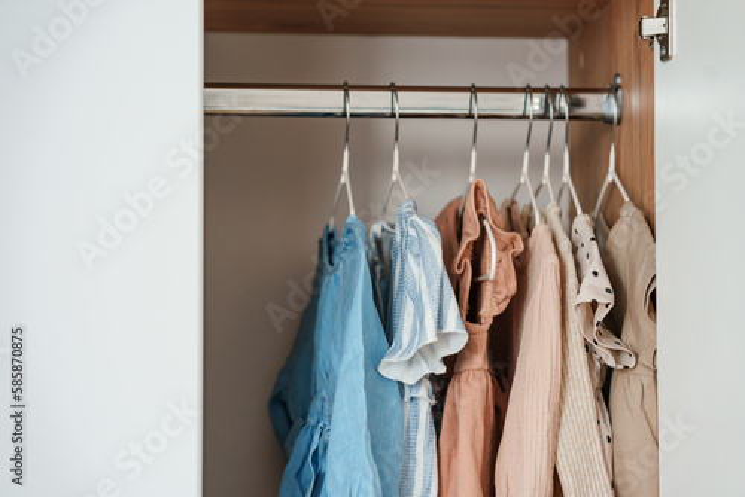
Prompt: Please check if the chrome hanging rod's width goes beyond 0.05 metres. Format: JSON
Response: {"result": false}

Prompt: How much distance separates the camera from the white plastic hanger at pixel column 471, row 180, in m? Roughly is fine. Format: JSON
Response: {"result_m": 1.2}

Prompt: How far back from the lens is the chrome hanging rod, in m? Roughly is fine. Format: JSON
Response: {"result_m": 1.2}

